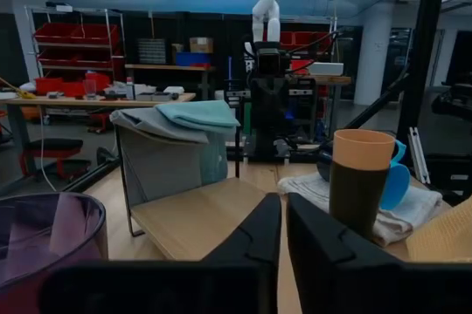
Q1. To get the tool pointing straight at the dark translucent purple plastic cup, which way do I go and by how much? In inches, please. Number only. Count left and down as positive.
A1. (7.5, 3.6)

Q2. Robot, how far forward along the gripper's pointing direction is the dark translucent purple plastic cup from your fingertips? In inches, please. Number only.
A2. 4.7

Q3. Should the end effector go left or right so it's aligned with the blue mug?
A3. right

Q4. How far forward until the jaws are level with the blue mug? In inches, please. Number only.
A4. 13.1

